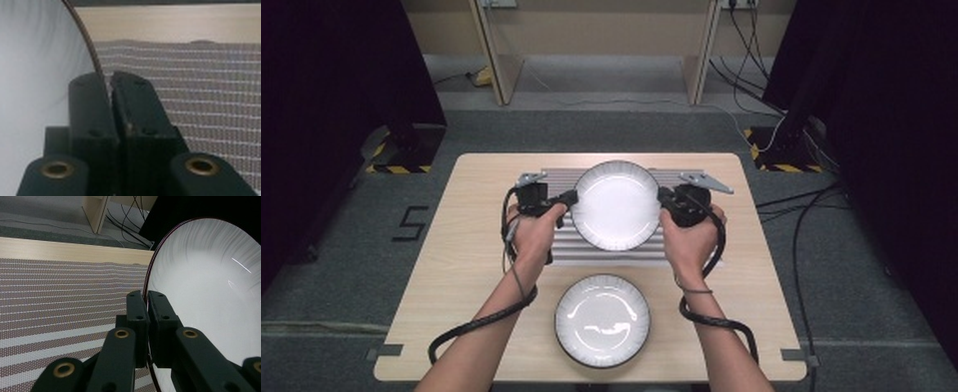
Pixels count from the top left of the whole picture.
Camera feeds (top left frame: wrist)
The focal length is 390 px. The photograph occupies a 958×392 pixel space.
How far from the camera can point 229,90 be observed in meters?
0.344

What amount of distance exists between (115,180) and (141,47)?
0.320 m

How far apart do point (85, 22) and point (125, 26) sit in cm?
4.7

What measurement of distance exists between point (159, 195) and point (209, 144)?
0.238m

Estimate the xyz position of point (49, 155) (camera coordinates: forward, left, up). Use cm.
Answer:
(7.3, 1.5, -1.1)

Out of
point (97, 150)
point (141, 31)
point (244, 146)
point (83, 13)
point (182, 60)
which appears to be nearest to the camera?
point (97, 150)

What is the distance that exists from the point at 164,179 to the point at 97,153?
0.044ft

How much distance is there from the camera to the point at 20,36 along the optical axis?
0.156 metres

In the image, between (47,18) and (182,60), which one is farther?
(182,60)

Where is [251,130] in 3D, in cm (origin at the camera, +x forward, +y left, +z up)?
(31.5, -9.0, -2.4)

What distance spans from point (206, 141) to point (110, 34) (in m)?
0.161

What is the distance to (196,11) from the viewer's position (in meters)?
0.422

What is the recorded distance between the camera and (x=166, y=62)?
0.375 meters

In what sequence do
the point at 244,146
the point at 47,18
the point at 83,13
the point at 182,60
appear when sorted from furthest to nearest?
the point at 83,13 > the point at 182,60 > the point at 244,146 > the point at 47,18

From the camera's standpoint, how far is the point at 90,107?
0.296 ft

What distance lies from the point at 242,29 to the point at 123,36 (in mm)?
115

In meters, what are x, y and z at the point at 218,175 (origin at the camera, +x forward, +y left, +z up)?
(0.072, -0.015, -0.013)

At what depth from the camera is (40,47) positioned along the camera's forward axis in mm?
152

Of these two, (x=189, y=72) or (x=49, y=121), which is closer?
(x=49, y=121)

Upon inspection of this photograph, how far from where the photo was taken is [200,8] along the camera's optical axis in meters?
0.426

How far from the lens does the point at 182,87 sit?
13.88 inches

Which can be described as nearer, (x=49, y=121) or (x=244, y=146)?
(x=49, y=121)

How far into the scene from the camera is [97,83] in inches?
4.12
